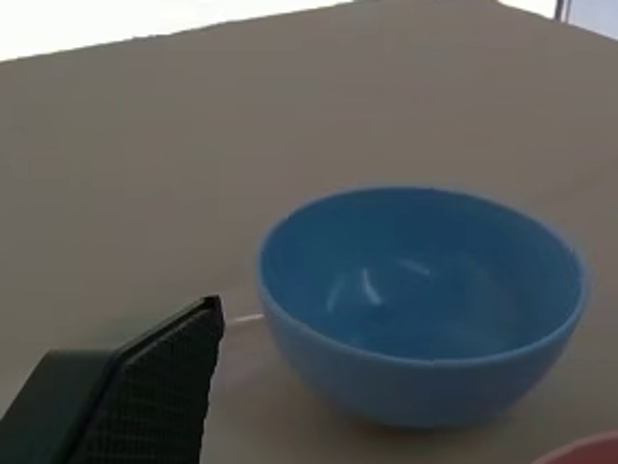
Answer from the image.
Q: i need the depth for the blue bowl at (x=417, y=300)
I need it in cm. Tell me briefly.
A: The distance from the camera to the blue bowl at (x=417, y=300) is 40.7 centimeters.
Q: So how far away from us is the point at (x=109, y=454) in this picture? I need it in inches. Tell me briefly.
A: The point at (x=109, y=454) sits 2.9 inches from the camera.
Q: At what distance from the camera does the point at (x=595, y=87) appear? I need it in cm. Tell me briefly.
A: From the lens, the point at (x=595, y=87) is about 70.7 centimeters away.
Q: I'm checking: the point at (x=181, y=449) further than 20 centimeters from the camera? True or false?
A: false
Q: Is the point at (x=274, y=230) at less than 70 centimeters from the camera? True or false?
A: true
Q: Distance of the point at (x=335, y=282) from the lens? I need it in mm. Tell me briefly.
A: The distance from the camera to the point at (x=335, y=282) is 399 millimeters.
